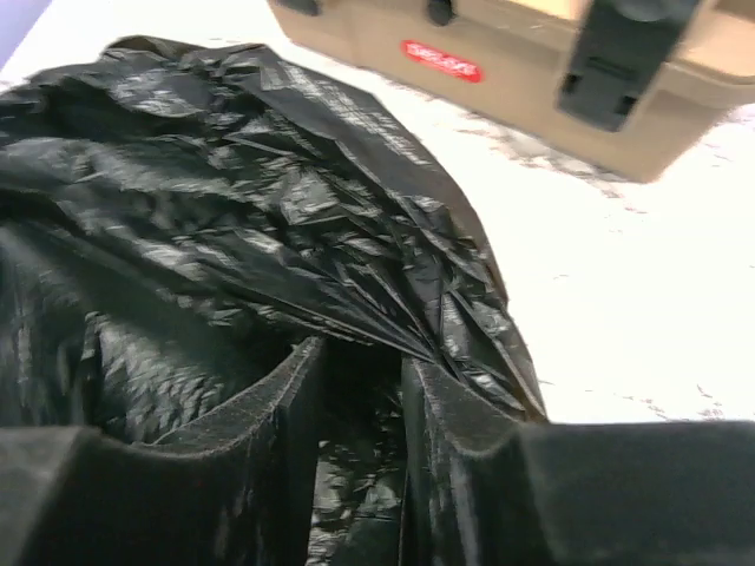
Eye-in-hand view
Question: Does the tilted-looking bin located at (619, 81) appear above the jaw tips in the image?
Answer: Yes.

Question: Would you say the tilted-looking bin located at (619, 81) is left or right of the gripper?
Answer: From the hand's current position, the tilted-looking bin located at (619, 81) is to the right.

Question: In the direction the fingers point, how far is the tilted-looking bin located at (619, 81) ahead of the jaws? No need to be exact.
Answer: The gripper's remaining advance to be level with the tilted-looking bin located at (619, 81) is 19cm.

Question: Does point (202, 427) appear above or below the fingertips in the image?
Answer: Point (202, 427) appears below the fingertips in the image.

